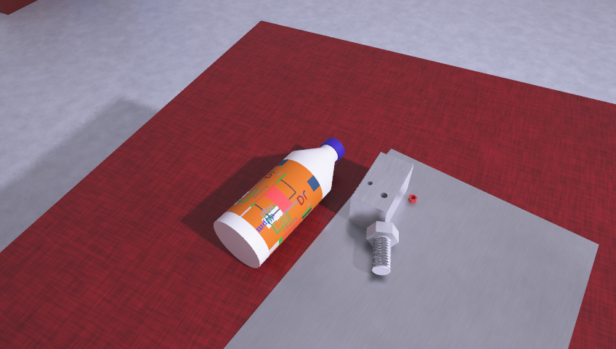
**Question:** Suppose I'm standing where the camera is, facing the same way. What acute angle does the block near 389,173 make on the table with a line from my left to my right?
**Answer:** 60 deg

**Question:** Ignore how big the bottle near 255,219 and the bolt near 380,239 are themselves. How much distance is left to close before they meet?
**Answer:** 62 millimeters

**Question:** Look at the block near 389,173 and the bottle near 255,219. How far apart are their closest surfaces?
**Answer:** 32 millimeters

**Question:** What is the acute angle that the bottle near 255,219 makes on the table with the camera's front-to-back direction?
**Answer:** 38 deg

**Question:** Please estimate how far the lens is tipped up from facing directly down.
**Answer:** 41 deg

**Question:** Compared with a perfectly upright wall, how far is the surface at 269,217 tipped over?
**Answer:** 55 deg

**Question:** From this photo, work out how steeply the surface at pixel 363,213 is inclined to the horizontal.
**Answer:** 90 deg

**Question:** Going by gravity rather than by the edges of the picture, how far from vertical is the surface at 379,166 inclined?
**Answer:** 90 deg

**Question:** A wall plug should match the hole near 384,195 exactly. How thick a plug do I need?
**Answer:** 8 millimeters

